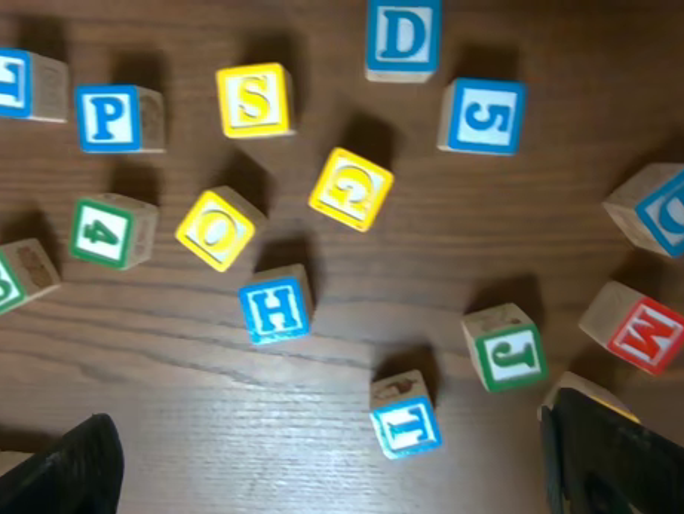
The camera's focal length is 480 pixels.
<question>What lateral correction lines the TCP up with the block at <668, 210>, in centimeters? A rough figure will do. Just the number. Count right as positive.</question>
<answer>15</answer>
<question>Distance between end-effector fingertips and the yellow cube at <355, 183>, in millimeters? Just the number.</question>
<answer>146</answer>
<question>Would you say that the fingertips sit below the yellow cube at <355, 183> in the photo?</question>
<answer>yes</answer>
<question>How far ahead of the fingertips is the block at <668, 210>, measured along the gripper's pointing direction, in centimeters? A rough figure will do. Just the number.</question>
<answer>13</answer>
